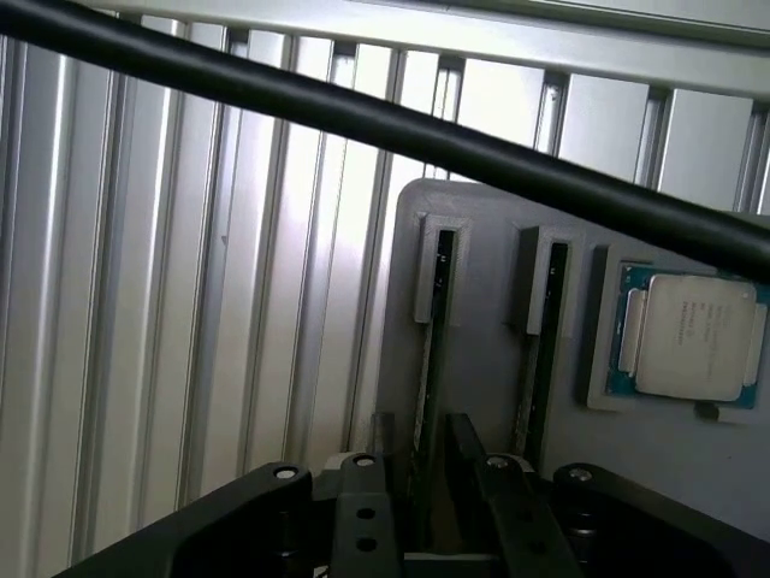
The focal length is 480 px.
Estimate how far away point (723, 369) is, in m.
0.161
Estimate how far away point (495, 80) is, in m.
0.175
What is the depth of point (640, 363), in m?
0.161
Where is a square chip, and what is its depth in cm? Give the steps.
Location: (688, 330)
Edges: (616, 328), (760, 347)
Size in pixels = sqrt((760 - 616)**2 + (347 - 328)**2) = 145 px
Physical size ~ 5.1 cm
Depth = focal length * physical size / size in pixels = 480 * 5.1 / 145 = 16.9 cm
